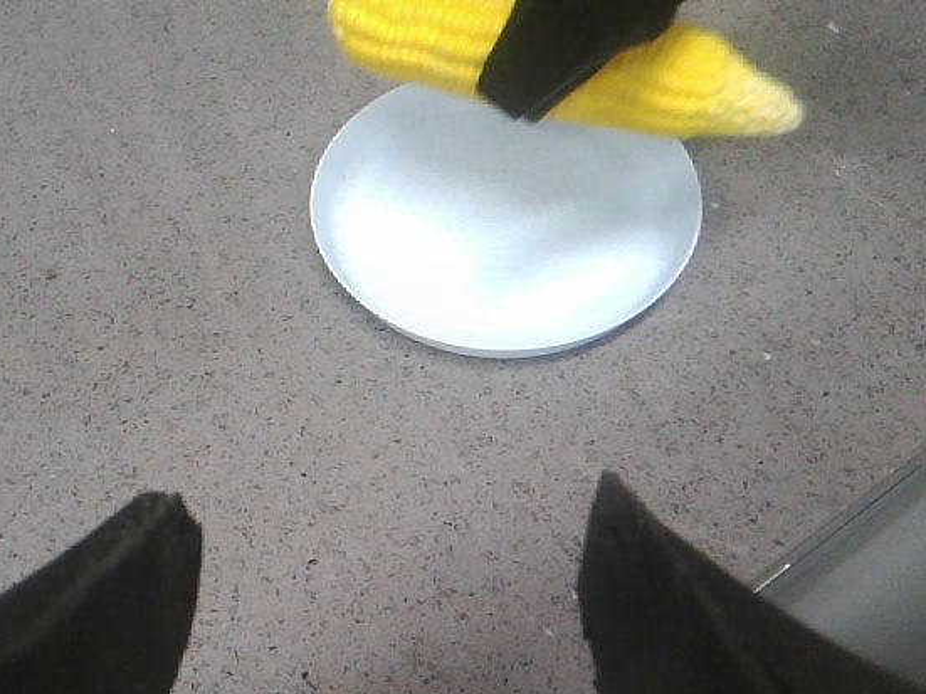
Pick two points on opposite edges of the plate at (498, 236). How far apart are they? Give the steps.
Actual span: about 17.5 cm
Opposite edges: (310, 192), (680, 270)
Span in the image = sqrt((680 - 310)^2 + (270 - 192)^2) = 378 px
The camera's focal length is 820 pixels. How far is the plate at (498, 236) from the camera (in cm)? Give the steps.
Distance from the camera = focal length * actual span / span in the image = 820 * 17.5 / 378 = 38.0 cm
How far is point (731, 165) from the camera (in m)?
0.42
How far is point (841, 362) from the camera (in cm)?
35.3
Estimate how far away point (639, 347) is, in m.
0.36
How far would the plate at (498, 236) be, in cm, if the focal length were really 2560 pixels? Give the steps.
Distance from the camera = focal length * actual span / span in the image = 2560 * 17.5 / 378 = 118.5 cm
